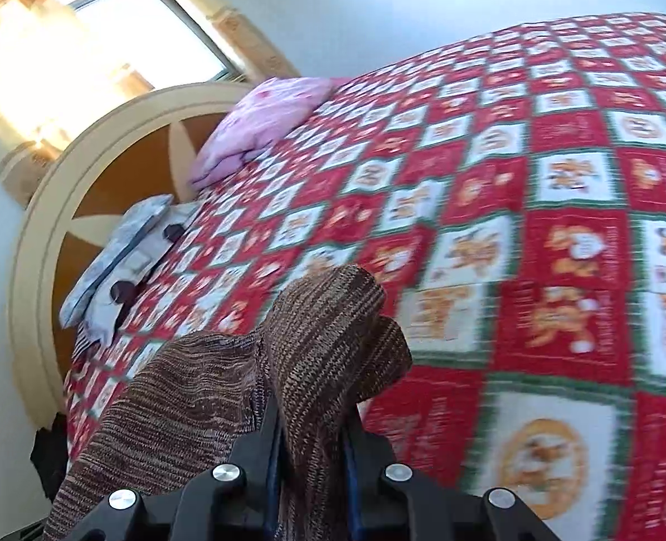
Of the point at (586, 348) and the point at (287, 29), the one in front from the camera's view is the point at (586, 348).
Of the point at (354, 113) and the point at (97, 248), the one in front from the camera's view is the point at (354, 113).
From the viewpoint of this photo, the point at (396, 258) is 310 mm away.
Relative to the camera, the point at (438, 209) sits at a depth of 327 mm.
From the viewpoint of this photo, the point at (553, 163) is 278 mm away.
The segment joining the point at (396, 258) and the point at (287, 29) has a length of 2035 mm.
